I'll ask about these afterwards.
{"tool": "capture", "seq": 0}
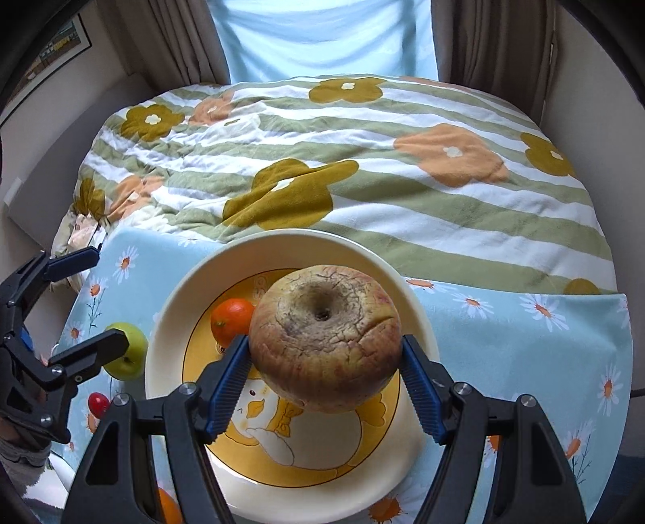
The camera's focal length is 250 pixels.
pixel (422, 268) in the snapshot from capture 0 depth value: 38 centimetres
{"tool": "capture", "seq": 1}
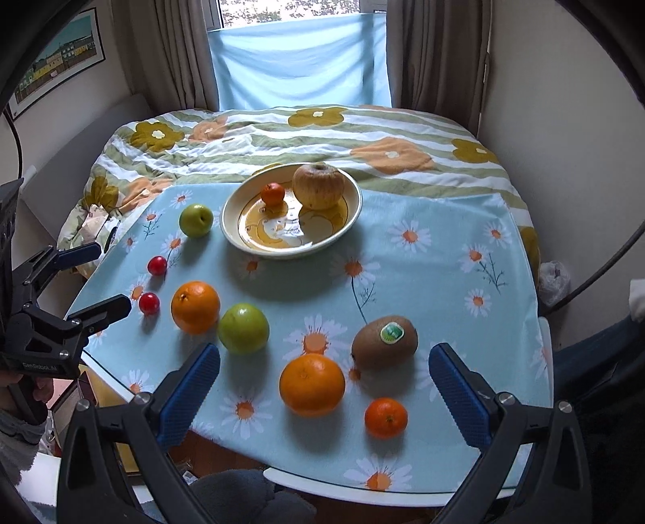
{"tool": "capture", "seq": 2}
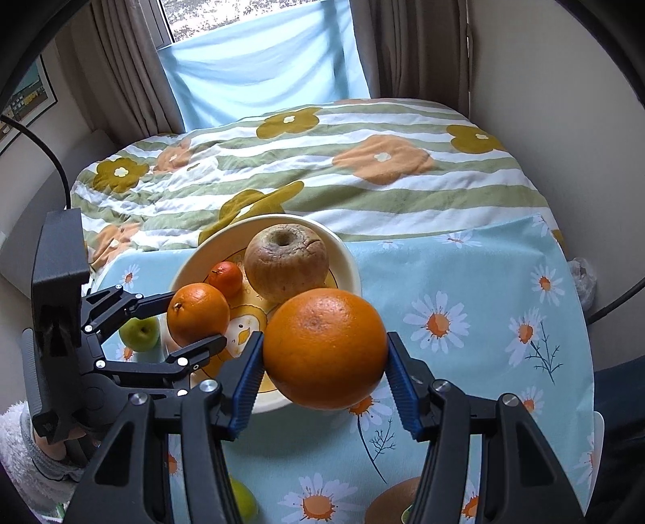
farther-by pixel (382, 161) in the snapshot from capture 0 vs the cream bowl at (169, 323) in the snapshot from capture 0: 31 centimetres
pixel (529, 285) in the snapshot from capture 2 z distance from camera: 20 centimetres
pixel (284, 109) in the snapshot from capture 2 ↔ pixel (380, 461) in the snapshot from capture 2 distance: 125 centimetres
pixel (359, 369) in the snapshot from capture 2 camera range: 9 centimetres
